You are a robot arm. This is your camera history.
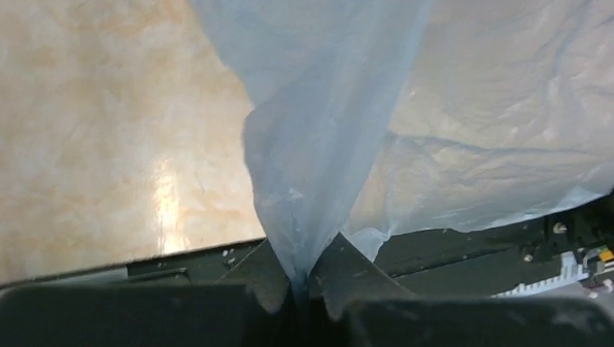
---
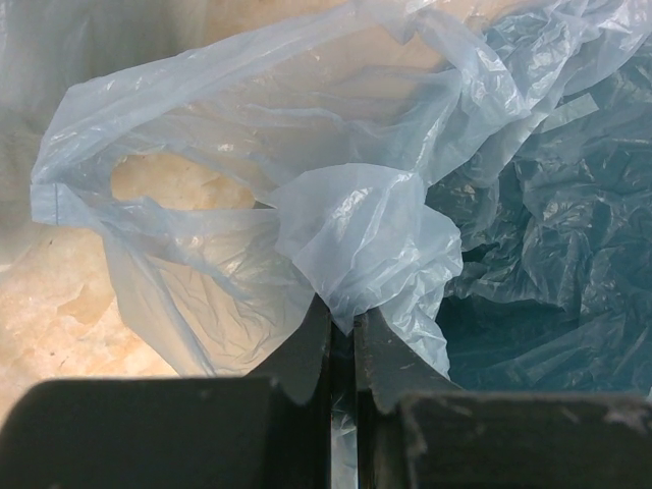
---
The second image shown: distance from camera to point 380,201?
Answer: 12.7 centimeters
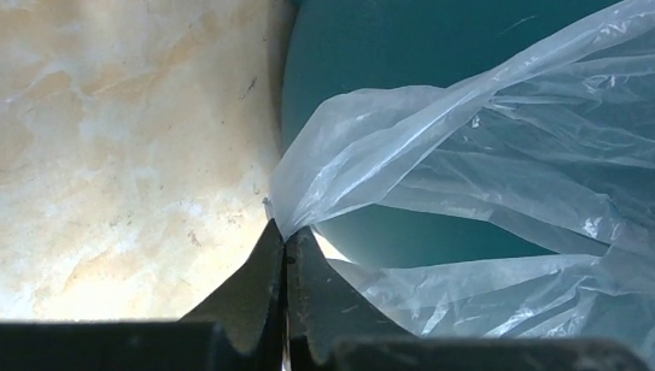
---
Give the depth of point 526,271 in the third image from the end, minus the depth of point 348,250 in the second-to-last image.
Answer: 40.8 centimeters
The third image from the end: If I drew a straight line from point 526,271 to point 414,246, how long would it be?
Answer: 16.5 centimeters
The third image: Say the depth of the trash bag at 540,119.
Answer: 15.0 centimeters
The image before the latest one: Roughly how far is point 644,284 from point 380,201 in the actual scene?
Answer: 21.1 centimeters
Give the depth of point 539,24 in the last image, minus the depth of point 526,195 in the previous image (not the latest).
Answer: -13.4 centimeters
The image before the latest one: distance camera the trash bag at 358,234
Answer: 12.4 centimeters
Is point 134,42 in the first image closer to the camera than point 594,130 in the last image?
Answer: Nope
